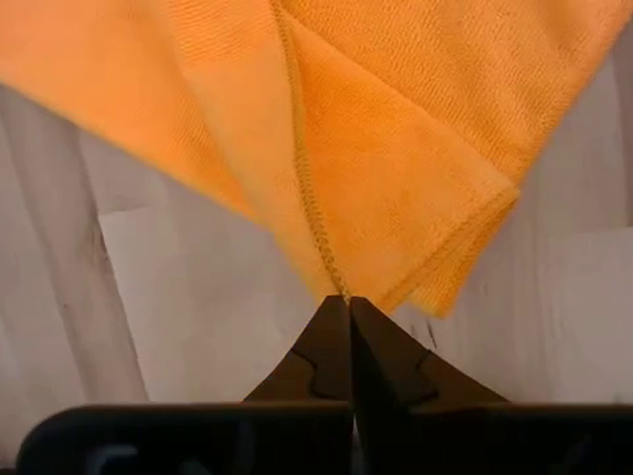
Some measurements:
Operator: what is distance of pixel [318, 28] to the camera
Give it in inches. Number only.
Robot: 7.5
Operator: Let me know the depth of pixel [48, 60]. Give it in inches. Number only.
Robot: 8.3
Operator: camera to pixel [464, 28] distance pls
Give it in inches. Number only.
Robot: 7.1
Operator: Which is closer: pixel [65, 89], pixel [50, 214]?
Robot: pixel [65, 89]
